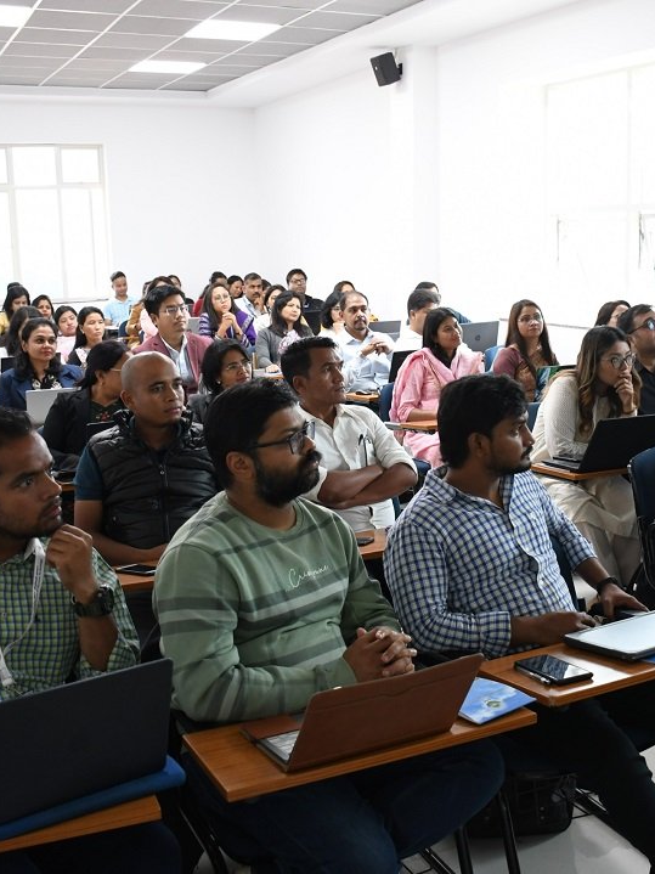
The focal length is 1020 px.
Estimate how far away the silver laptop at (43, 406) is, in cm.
486.7
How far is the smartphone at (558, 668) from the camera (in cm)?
205.3
